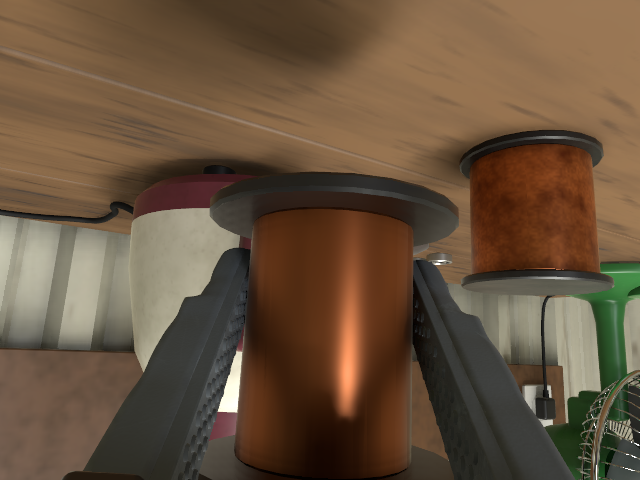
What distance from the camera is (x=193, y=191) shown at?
0.31 meters

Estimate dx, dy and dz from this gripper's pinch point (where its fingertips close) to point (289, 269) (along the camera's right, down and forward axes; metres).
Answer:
(-0.011, -0.005, -0.040)

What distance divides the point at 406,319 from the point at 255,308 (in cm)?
4.3

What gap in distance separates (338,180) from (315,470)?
0.07 m

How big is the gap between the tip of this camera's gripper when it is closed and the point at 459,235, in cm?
35.6

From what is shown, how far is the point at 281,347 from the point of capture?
0.407ft

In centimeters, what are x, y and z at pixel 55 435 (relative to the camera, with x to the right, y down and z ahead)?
(-28.4, 21.0, 50.4)

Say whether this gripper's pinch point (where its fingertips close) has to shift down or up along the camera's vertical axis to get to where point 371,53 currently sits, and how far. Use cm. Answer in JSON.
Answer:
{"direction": "up", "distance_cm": 8.9}

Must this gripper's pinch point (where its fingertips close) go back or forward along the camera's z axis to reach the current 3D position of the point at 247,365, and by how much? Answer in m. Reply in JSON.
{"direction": "back", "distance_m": 0.035}

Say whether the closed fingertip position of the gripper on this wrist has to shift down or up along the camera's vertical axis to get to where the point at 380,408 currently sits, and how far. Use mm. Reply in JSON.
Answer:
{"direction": "down", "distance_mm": 31}

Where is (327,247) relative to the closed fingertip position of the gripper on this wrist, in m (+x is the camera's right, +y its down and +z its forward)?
(-0.001, -0.011, -0.041)

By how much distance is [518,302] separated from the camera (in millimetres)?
1008

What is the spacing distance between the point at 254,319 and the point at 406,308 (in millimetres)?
44

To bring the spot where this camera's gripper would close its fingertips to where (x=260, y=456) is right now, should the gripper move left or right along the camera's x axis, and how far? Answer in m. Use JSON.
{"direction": "left", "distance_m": 0.018}

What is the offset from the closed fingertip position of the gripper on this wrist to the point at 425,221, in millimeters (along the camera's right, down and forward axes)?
(28, -18, -28)

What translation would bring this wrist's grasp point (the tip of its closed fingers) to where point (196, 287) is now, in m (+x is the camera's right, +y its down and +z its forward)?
(-0.082, 0.017, 0.130)

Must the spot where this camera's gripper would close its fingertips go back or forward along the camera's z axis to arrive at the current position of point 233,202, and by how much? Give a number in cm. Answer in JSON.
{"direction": "back", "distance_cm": 3.7}

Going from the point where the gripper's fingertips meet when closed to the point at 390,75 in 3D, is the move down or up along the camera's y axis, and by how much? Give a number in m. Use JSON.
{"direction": "up", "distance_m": 0.085}

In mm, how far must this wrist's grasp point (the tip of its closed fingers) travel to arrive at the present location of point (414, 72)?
100

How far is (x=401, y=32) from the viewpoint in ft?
0.58
